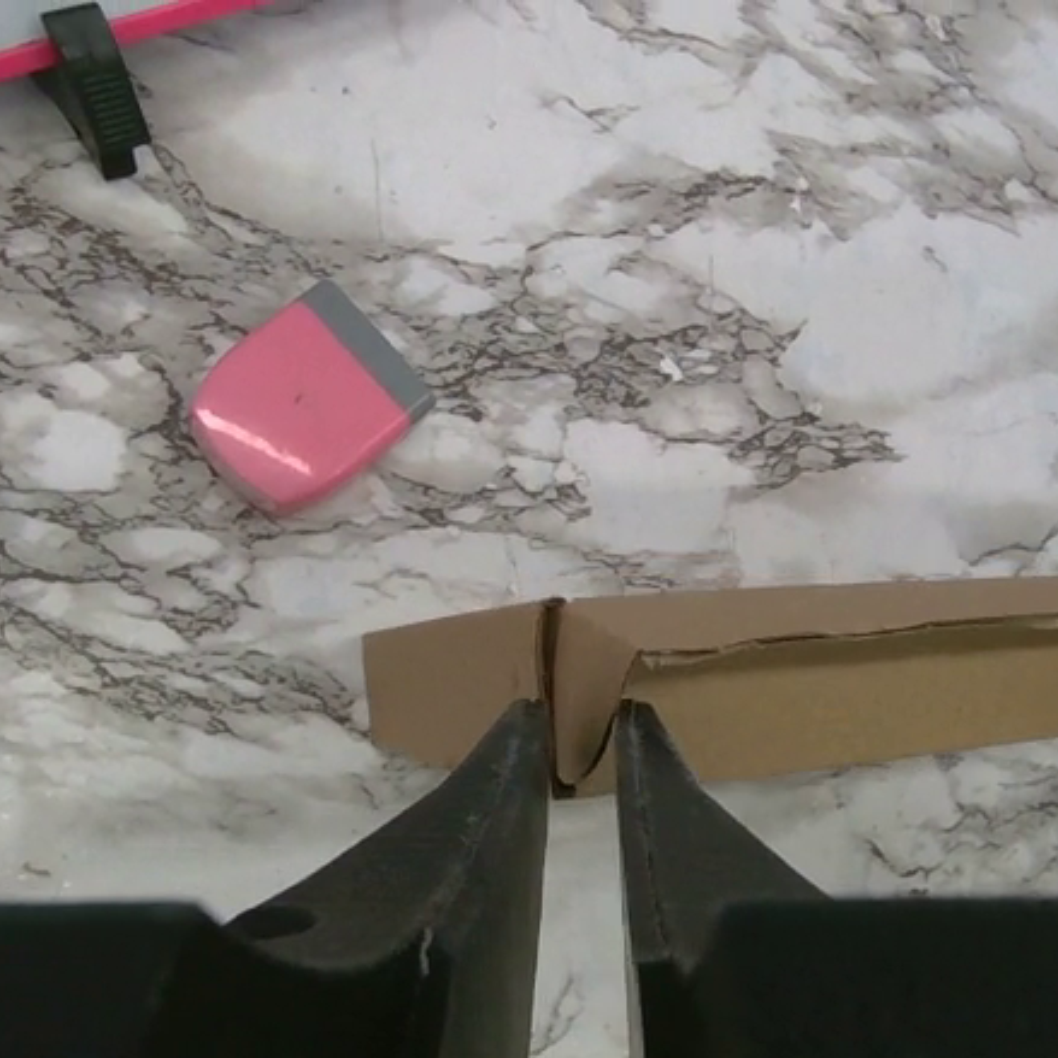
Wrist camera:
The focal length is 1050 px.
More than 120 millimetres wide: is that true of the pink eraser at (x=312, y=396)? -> No
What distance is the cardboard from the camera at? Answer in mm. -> Roughly 190 millimetres
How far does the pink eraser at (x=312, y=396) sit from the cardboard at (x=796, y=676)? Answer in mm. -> Roughly 145 millimetres
